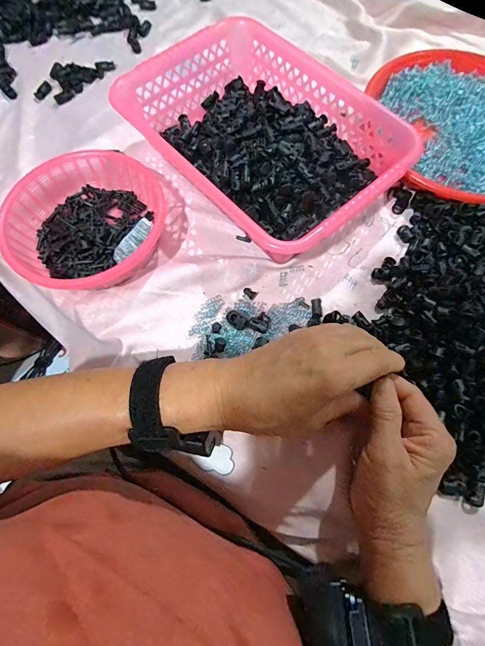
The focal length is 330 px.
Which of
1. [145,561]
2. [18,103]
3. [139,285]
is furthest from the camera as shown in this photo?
[18,103]

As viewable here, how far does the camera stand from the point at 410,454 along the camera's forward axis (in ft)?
0.813

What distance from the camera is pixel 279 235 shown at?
33.6cm

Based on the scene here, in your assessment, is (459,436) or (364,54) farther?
(364,54)

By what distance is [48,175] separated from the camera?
0.384 meters

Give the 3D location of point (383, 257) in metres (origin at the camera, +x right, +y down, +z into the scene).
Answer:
(0.161, -0.075, 0.379)

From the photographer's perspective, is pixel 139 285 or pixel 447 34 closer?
pixel 139 285

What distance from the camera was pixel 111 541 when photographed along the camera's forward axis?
23.6 centimetres

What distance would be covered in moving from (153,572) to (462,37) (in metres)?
0.791

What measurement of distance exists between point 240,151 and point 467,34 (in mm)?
469

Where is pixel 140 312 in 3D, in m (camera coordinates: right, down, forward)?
(-0.110, -0.011, 0.361)

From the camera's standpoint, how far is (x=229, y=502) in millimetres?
334

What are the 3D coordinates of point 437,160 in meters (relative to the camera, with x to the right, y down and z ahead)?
(0.241, -0.201, 0.408)

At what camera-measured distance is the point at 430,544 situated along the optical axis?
0.279 metres

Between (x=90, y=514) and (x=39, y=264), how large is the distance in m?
0.266

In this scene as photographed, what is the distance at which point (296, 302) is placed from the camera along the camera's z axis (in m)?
0.365

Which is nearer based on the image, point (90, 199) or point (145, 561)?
point (145, 561)

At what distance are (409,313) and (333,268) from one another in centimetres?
9.4

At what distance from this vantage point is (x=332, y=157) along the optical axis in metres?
0.383

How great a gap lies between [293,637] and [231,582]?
67 millimetres

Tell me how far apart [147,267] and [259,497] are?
0.267 m

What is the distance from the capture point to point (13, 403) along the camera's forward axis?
0.232 metres

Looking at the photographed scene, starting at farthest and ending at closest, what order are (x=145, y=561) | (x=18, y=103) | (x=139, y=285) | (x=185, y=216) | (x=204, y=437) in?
1. (x=18, y=103)
2. (x=185, y=216)
3. (x=139, y=285)
4. (x=204, y=437)
5. (x=145, y=561)
